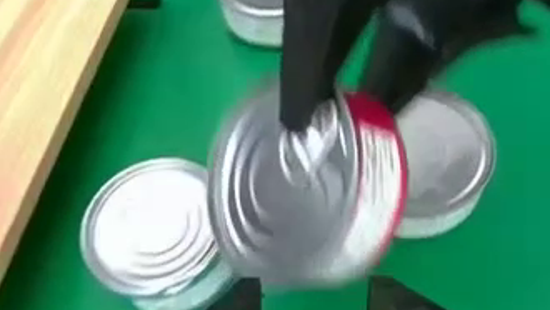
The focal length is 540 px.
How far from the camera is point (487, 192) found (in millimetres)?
310

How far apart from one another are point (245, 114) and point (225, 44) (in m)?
0.195

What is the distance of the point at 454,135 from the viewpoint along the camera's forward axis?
0.968 ft

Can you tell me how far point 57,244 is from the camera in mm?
319

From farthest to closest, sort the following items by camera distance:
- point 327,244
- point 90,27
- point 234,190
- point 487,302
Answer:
1. point 90,27
2. point 487,302
3. point 234,190
4. point 327,244

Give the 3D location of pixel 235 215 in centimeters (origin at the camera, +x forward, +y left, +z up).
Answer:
(20.5, 1.5, -2.3)

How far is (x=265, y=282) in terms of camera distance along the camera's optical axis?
195 millimetres

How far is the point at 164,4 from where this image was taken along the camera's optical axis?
0.434m

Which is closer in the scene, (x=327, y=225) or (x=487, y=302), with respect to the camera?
(x=327, y=225)

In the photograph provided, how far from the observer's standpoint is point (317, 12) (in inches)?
7.15

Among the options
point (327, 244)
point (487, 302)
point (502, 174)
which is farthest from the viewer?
point (502, 174)

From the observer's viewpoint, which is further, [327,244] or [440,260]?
[440,260]

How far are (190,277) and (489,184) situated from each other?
178 mm

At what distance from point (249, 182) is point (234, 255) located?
0.029m

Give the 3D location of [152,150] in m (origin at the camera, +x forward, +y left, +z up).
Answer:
(0.352, 0.080, 0.002)

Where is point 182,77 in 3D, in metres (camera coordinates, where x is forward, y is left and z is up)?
(0.387, 0.065, 0.054)

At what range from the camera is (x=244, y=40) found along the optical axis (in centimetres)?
39.7

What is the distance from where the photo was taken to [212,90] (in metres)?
0.377

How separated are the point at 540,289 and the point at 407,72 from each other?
0.145m

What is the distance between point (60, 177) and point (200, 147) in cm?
9.3

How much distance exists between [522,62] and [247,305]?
0.331 m

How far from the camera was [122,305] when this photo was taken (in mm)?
291

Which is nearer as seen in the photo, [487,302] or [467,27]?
[467,27]
